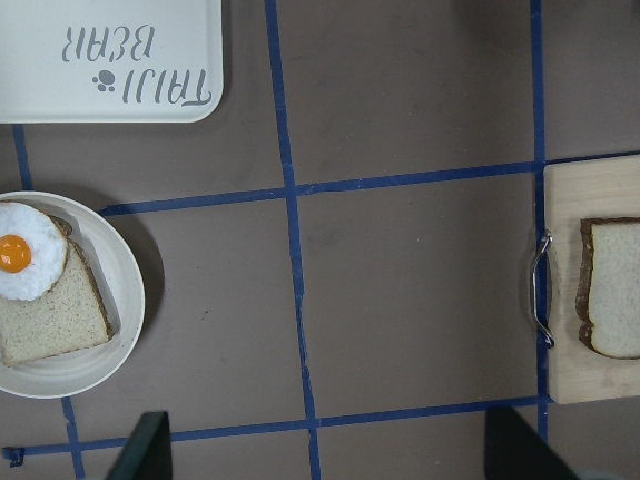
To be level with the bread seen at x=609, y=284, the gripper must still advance 31.9 cm.
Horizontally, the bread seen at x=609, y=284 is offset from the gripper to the right.
